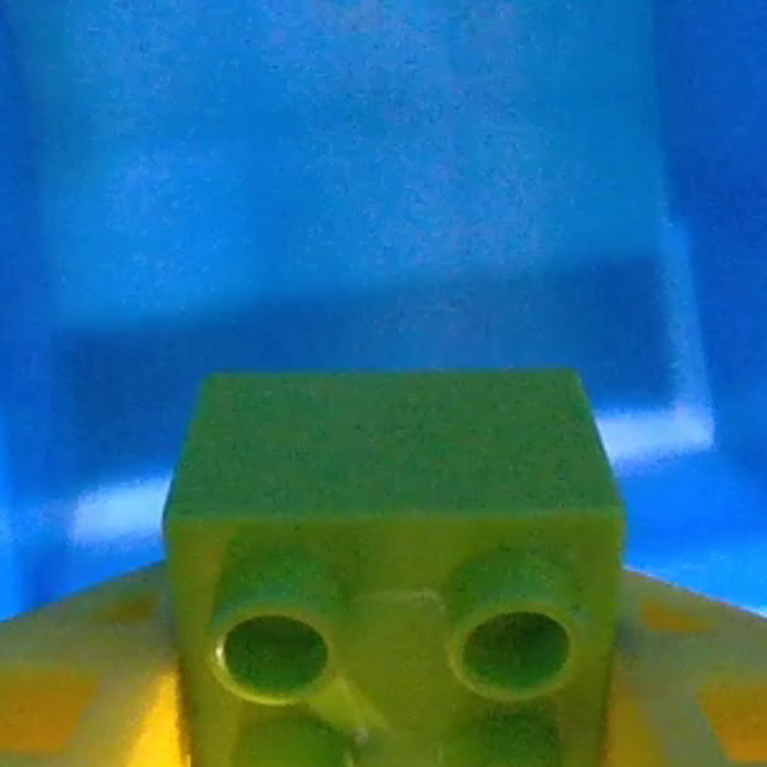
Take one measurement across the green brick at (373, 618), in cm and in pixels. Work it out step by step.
Real size ≈ 3.2 cm
Endpoints: (177, 621), (614, 616)
Size in the image = √((614 − 177)² + (621 − 616)²) = 437 px
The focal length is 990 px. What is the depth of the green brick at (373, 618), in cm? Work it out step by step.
Depth = focal length × real size ÷ size in the image = 990 × 3.2 ÷ 437 = 7.2 cm
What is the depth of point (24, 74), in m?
0.18
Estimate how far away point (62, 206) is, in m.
0.19
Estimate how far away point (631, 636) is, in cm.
7.4
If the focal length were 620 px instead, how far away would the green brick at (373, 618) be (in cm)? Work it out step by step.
Depth = focal length × real size ÷ size in the image = 620 × 3.2 ÷ 437 = 4.5 cm
